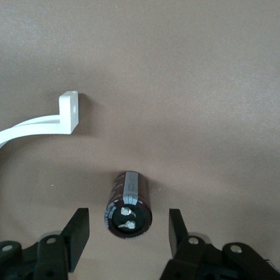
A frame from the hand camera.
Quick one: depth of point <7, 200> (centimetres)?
The camera is 18.2 cm from point <7, 200>.
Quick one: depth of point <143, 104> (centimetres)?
The camera is 16.7 cm from point <143, 104>.
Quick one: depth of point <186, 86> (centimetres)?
The camera is 16.4 cm from point <186, 86>.
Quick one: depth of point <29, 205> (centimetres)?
The camera is 18.4 cm from point <29, 205>.
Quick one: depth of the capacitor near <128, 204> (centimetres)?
The camera is 13.7 cm from the capacitor near <128, 204>.
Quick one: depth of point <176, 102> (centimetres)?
The camera is 16.7 cm from point <176, 102>.
